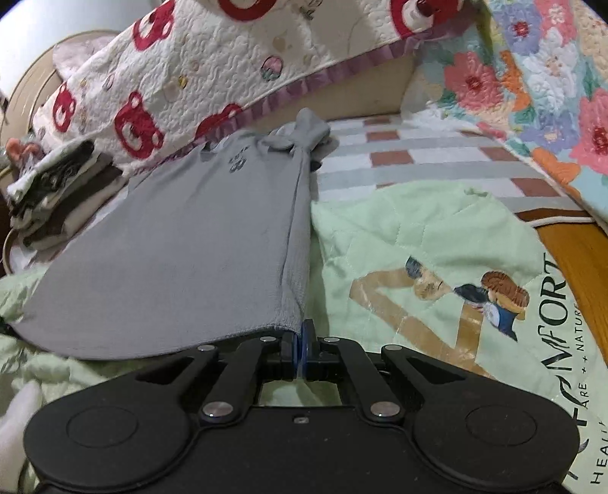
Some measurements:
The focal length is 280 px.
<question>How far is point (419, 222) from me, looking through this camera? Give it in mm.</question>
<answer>236 millimetres</answer>
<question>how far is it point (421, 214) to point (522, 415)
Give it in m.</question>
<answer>0.221 metres</answer>
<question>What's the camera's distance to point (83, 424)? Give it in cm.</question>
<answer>4.3 centimetres</answer>
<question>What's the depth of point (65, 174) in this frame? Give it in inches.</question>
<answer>21.5 inches</answer>
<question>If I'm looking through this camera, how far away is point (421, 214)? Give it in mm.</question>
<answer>241 millimetres</answer>
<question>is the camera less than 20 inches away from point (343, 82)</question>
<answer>nope</answer>
